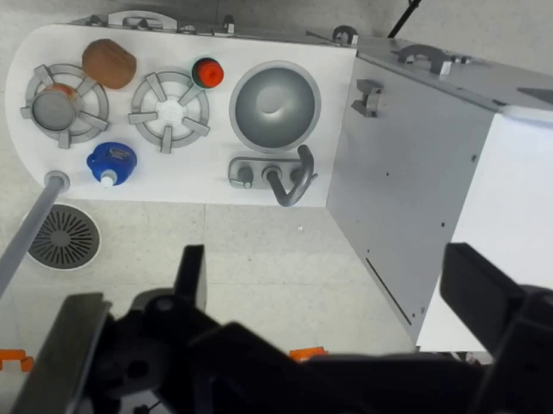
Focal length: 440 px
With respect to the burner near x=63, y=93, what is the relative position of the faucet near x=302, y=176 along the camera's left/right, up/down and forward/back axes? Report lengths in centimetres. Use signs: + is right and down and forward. [35.7, 12.2, 2.5]
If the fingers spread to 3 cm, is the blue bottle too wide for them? yes
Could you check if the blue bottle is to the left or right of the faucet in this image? left
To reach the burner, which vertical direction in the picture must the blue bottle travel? up
